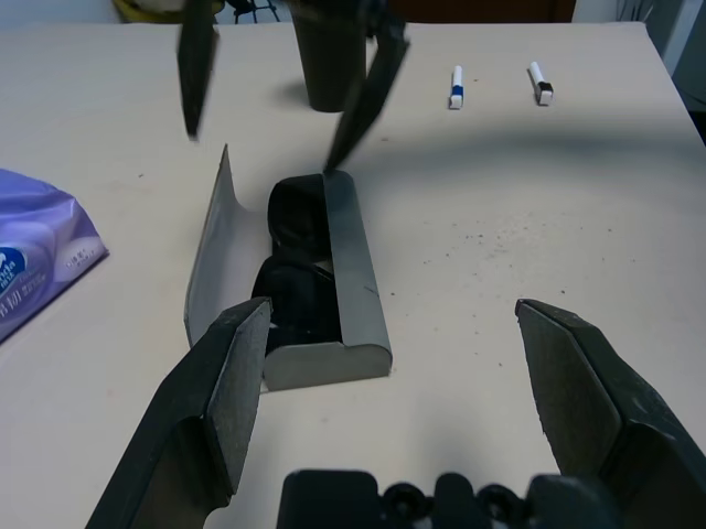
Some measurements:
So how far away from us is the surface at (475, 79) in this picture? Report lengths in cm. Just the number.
46.7
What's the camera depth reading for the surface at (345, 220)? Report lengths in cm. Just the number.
24.7
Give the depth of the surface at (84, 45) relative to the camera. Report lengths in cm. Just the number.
74.9
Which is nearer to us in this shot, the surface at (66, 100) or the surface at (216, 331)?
surface at (216, 331)
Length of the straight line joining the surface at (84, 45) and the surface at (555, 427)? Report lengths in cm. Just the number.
93.6
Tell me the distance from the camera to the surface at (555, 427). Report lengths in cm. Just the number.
9.6
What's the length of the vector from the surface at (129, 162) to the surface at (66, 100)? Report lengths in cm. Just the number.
24.0
